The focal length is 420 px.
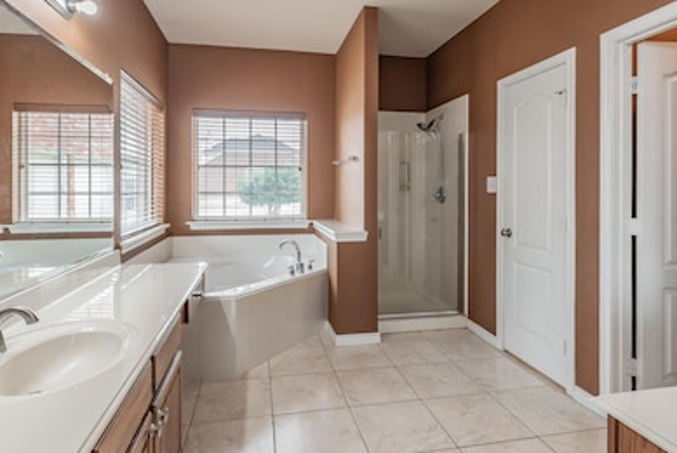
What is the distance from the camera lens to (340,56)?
404 centimetres

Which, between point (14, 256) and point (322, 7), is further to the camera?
point (322, 7)

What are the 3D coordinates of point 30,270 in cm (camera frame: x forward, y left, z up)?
(159, 116, -16)

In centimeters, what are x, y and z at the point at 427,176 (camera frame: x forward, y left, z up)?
(398, -83, 49)

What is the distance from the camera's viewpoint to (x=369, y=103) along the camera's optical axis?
3.20 meters

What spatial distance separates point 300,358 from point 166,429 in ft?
5.12

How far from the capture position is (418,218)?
4.02 meters

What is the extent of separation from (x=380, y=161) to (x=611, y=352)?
88.3 inches

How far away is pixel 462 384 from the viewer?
109 inches

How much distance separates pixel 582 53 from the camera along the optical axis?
230cm

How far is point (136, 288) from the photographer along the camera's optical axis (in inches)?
78.0

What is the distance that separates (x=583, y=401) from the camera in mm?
2498

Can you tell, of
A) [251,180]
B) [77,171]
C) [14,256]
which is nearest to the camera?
[14,256]

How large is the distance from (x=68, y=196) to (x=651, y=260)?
2.80 metres

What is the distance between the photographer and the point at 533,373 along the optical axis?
290 centimetres

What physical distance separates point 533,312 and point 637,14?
6.03 feet

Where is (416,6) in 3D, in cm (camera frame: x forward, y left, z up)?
(310, -59, 168)

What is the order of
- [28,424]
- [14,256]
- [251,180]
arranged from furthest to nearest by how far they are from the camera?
1. [251,180]
2. [14,256]
3. [28,424]

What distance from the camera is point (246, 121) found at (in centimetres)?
418

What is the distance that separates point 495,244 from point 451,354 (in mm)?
877

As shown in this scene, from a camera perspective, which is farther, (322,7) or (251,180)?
(251,180)

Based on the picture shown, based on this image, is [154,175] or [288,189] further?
[288,189]

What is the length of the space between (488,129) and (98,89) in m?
2.66
